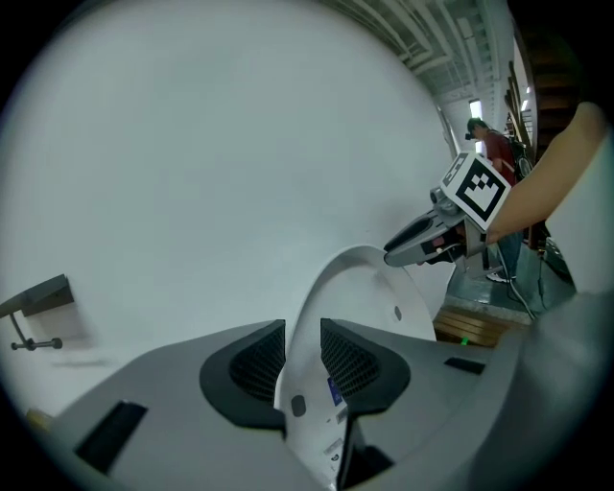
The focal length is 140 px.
range offset the surface at column 419, row 208 behind the surface at column 296, row 358 ... 32.9 cm
farther object (the surface at column 189, row 141 | the surface at column 419, row 168) ... the surface at column 419, row 168
distance the surface at column 401, row 162 to the surface at column 248, row 278 ... 58.3 cm
the surface at column 248, row 278 distance from viewpoint ... 21.5 cm
the surface at column 247, row 182 z distance from camera ... 20.5 cm
